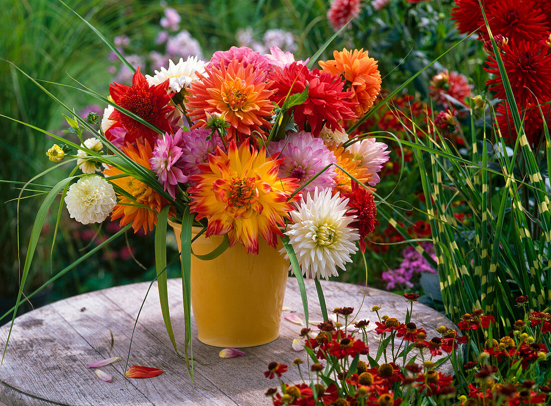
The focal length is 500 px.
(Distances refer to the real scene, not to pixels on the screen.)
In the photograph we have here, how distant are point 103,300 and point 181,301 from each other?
0.16 metres

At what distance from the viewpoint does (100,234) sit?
246 centimetres

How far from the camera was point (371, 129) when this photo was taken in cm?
167

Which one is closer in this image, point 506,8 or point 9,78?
point 506,8

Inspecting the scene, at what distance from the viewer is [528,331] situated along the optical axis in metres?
0.73

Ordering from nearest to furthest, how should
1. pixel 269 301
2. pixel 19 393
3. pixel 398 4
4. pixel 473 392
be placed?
pixel 473 392 → pixel 19 393 → pixel 269 301 → pixel 398 4

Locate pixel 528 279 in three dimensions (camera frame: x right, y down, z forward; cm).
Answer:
(42, 13, 84)

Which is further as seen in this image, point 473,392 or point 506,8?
point 506,8

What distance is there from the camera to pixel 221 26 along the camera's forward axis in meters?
2.85

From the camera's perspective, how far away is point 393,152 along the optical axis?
5.35 feet

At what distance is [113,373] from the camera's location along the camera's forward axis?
734 millimetres

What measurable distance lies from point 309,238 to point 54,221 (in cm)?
179

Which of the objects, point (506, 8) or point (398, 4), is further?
point (398, 4)

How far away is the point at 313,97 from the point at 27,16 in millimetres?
2077

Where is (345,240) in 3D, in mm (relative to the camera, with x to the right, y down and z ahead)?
(95, 50, 678)

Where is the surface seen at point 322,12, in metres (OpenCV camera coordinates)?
(0.18, -0.74, 1.94)

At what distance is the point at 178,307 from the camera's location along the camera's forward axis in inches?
38.7

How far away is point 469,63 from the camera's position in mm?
1754

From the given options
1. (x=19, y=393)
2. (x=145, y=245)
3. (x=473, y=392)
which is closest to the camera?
(x=473, y=392)

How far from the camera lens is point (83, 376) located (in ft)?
2.38

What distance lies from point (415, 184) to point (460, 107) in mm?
279

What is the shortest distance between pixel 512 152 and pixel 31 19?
172 centimetres

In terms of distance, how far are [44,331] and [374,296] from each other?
2.06 ft
